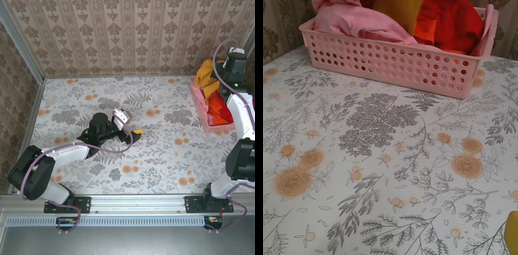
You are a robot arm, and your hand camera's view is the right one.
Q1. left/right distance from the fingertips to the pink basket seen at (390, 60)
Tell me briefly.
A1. Should be 1.1 inches to the right.

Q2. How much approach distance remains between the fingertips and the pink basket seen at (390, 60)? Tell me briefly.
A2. Roughly 15.3 inches ahead of the tips.

